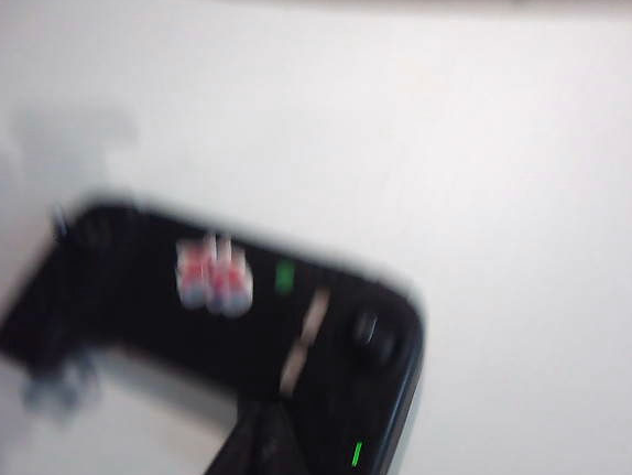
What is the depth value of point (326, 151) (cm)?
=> Close to 29.9 cm.
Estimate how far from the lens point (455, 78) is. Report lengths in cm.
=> 29.2 cm from the camera.
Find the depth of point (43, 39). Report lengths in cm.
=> Close to 40.7 cm.
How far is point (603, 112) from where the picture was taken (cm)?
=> It's roughly 26.1 cm from the lens.
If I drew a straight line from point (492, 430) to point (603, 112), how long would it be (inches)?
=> Roughly 6.7 in in a straight line.
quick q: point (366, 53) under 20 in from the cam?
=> Yes.
